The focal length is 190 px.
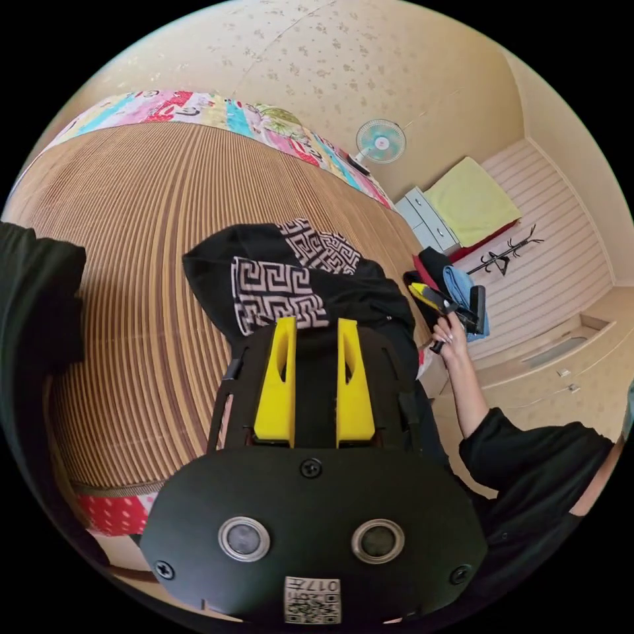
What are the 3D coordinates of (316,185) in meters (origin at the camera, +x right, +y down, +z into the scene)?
(-0.019, -0.551, 0.625)

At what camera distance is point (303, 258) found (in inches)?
14.52

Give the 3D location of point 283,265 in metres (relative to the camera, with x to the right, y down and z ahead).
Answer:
(-0.064, -0.101, 0.311)

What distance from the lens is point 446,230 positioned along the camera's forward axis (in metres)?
1.912

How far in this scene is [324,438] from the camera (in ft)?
0.823

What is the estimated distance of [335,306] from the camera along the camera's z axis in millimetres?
361

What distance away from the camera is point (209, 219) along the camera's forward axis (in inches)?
10.99

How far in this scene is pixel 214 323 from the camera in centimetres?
22.3

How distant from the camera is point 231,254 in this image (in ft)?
0.857

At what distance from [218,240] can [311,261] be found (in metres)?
0.193

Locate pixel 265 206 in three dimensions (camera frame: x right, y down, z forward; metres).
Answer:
(-0.135, -0.290, 0.395)

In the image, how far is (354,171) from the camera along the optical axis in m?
1.206

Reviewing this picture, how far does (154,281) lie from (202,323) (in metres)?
0.094

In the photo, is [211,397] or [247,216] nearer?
[211,397]

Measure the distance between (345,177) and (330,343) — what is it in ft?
3.680

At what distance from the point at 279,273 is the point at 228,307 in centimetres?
10.7

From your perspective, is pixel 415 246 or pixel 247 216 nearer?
pixel 247 216

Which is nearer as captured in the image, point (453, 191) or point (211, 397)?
point (211, 397)

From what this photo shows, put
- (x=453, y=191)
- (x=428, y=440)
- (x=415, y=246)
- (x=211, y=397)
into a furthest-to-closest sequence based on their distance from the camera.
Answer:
(x=453, y=191) → (x=415, y=246) → (x=428, y=440) → (x=211, y=397)

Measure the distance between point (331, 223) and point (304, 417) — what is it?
0.558m

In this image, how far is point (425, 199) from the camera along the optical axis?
77.67 inches

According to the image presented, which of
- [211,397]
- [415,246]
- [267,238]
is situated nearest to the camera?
[211,397]

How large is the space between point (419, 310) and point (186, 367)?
2.571 ft
